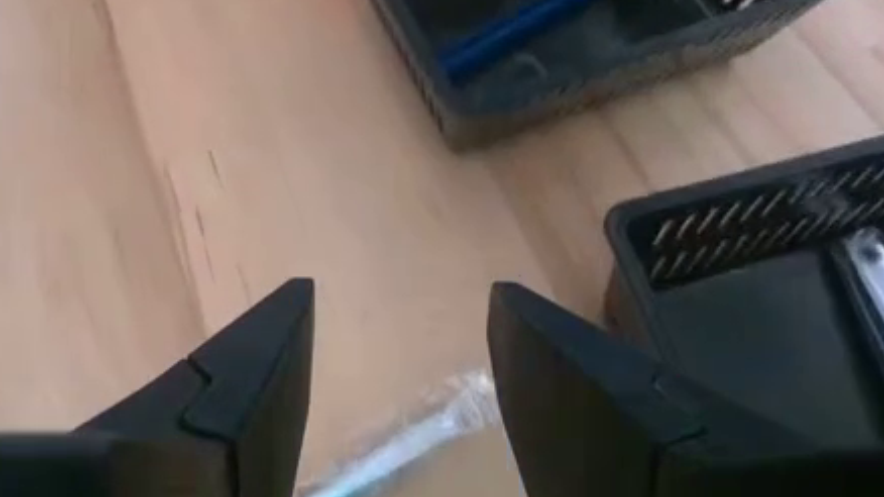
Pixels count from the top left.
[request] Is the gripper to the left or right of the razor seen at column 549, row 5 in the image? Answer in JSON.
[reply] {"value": "left"}
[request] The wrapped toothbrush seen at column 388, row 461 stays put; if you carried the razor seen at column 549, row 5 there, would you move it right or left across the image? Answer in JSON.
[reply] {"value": "left"}
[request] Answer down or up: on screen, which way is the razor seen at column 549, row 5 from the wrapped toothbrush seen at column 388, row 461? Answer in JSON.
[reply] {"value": "up"}
